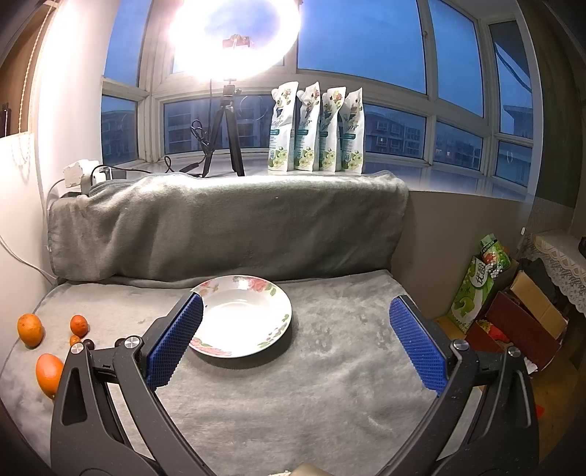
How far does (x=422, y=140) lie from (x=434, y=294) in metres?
1.061

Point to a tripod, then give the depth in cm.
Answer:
(229,110), 39.7 cm

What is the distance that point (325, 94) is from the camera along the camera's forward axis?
1.669 feet

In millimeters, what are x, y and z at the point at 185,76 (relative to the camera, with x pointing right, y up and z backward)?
(-531, 757, -814)

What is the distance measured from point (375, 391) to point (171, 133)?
1276 millimetres

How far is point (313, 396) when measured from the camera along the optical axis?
21.1 cm

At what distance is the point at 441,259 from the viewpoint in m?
0.513

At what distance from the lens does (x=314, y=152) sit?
20.44 inches

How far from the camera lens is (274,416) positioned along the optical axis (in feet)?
0.605

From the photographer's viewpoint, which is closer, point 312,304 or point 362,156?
point 312,304

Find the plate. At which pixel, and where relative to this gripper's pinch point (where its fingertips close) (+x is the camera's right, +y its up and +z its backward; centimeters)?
(244, 319), offset (-8.0, -10.1, -20.0)

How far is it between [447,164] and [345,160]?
1191 millimetres

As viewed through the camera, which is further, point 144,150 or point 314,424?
point 144,150

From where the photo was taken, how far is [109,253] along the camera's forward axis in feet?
1.095

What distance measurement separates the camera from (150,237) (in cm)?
36.1

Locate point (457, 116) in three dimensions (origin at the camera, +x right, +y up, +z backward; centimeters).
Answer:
(111.9, 78.8, -109.2)

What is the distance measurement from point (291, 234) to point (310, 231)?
3.4 centimetres

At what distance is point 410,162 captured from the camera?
1.203 meters

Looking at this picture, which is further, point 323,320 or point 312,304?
point 312,304
